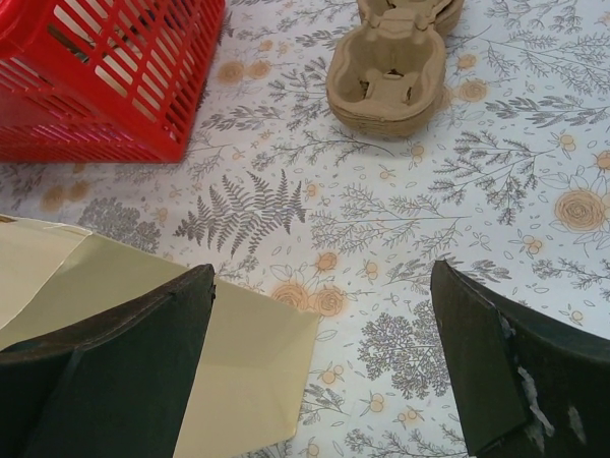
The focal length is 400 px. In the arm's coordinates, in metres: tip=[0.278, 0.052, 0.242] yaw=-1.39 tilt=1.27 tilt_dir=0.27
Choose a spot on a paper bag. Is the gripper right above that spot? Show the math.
Paper bag: at (55, 266)
Going straight down, the gripper lands at: (391, 339)
Error right in the image ≈ -0.080 m
Error up in the image ≈ -0.003 m
Image right, in the arm's axes = (cos(yaw), sin(yaw)) = (cos(-1.39), sin(-1.39)) = (0.180, -0.984)
Image up, in the arm's axes = (-sin(yaw), cos(yaw)) = (0.984, 0.180)
Move = error right * image right + error up * image up = -0.080 * (0.180, -0.984) + (-0.003) * (0.984, 0.180) = (-0.017, 0.078) m
New position = tip + move = (0.278, 0.052) + (-0.017, 0.078) = (0.261, 0.130) m
Length of the move = sqrt((-0.017)^2 + 0.078^2) = 0.080 m
Lined up (within 0.02 m)? 0.080 >= 0.02, so no
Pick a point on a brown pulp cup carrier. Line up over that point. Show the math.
Brown pulp cup carrier: at (387, 67)
Going straight down, the gripper lands at: (391, 339)
Error right in the image ≈ 0.016 m
Error up in the image ≈ 0.264 m
Image right, in the arm's axes = (cos(yaw), sin(yaw)) = (cos(-1.39), sin(-1.39)) = (0.180, -0.984)
Image up, in the arm's axes = (-sin(yaw), cos(yaw)) = (0.984, 0.180)
Move = error right * image right + error up * image up = 0.016 * (0.180, -0.984) + 0.264 * (0.984, 0.180) = (0.263, 0.032) m
New position = tip + move = (0.278, 0.052) + (0.263, 0.032) = (0.541, 0.084) m
Length of the move = sqrt(0.263^2 + 0.032^2) = 0.265 m
Already lined up (within 0.02 m)? 0.265 >= 0.02, so no
